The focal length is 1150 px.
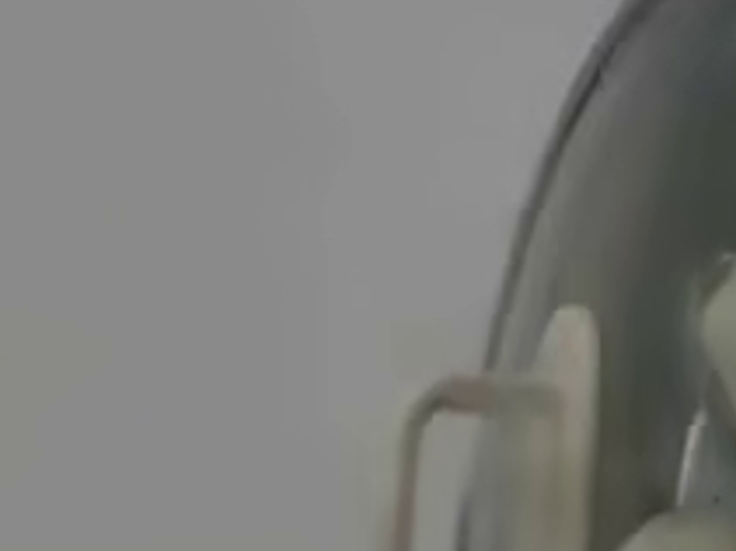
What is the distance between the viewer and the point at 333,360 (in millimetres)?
591

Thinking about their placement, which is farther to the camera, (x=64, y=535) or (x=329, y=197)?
(x=329, y=197)

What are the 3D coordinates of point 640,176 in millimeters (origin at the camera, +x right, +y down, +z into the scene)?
(76, -27, 355)

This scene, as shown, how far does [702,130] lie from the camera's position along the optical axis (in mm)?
346

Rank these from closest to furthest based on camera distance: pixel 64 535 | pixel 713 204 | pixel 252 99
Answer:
1. pixel 713 204
2. pixel 64 535
3. pixel 252 99

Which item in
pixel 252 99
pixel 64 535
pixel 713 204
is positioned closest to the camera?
pixel 713 204

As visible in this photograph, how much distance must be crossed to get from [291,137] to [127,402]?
0.159 m

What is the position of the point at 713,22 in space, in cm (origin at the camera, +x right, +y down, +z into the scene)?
(8.6, -6.3, 32.2)

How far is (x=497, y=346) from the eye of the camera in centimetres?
39.4

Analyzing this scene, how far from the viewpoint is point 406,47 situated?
2.022 ft

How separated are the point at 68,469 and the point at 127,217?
0.131 m

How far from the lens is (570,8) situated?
63.2cm

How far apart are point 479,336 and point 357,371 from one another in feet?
0.211

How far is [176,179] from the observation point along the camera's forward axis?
0.586 meters

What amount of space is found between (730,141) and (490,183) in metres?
0.268

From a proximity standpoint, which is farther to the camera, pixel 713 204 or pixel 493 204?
pixel 493 204

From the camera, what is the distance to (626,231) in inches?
14.38

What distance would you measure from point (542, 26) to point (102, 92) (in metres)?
0.227

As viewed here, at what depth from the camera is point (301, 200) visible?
59.8cm

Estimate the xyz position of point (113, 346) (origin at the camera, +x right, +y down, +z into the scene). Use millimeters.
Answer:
(-129, 36, 568)

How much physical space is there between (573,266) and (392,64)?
0.884ft

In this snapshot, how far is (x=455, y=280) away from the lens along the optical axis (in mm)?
604
